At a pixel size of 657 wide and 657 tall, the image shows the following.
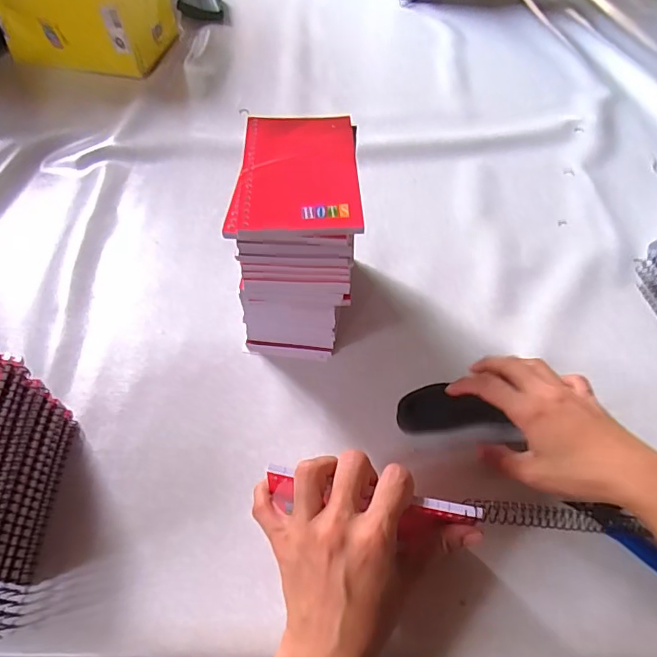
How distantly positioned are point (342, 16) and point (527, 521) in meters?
0.866

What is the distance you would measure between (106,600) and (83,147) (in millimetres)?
553

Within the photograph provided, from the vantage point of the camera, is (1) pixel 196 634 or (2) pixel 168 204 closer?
(1) pixel 196 634

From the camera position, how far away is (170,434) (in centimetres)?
40.5

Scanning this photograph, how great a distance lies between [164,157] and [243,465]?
43.4cm

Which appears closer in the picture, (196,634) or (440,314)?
(196,634)

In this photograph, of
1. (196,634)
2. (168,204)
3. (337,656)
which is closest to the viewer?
(337,656)

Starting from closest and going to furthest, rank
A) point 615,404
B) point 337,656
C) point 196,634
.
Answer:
point 337,656, point 196,634, point 615,404

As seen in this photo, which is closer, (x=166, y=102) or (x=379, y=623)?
(x=379, y=623)

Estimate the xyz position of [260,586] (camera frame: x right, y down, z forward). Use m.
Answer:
(-0.046, 0.176, 0.337)

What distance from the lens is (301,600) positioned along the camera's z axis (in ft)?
0.916

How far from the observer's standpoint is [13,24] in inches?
27.91

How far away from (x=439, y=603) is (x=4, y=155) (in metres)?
0.700

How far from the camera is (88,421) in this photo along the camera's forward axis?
0.409 metres

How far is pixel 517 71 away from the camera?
76.4 cm

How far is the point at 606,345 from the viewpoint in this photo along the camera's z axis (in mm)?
463

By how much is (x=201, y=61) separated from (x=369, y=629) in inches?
31.97

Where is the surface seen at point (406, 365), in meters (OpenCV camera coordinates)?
(0.070, 0.034, 0.447)

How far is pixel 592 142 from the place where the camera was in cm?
65.8

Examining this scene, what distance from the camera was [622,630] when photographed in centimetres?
32.2

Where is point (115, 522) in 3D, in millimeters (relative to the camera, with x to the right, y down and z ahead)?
(-156, 142, 364)

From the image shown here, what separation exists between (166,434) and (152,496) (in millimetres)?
50

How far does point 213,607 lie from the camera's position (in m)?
0.330
